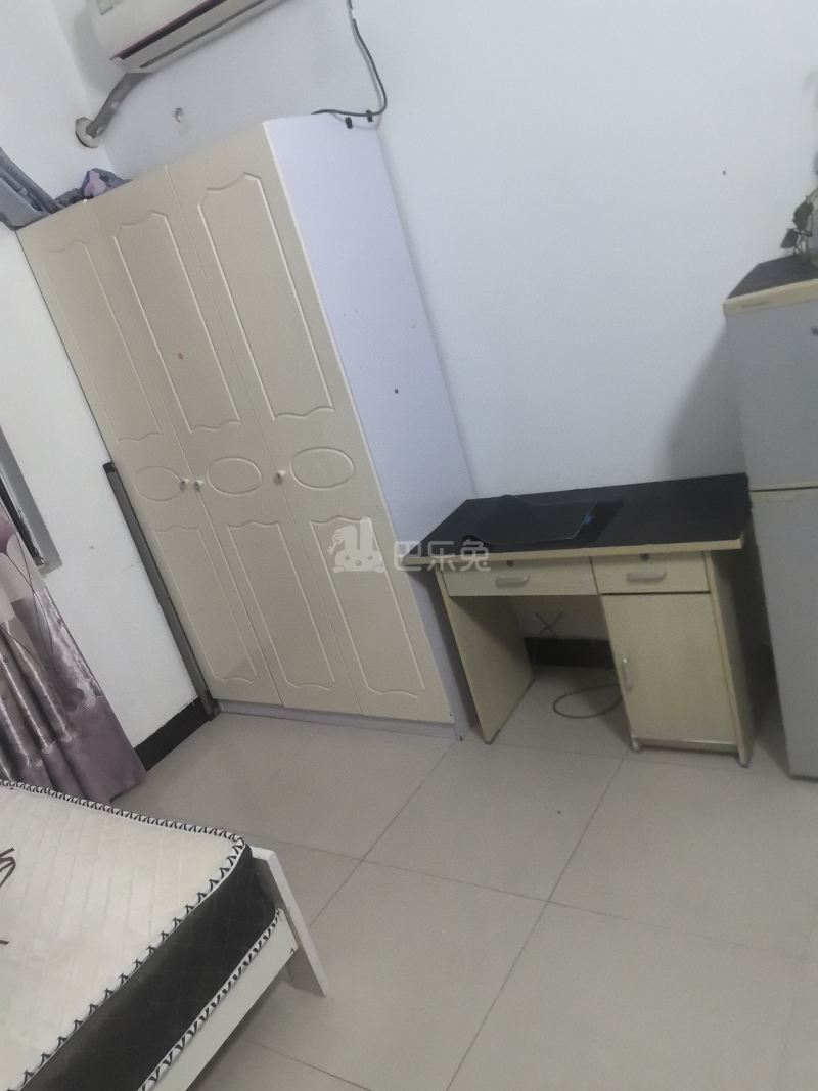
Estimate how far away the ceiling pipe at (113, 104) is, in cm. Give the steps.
Edge pixels: (136, 72), (84, 147)
True size: about 33.4 cm
Size in the image = sqrt((136 - 84)^2 + (147 - 72)^2) = 91 px
Focal length: about 850 px
Distance from the camera = focal length * true size / size in the image = 850 * 33.4 / 91 = 312.0 cm
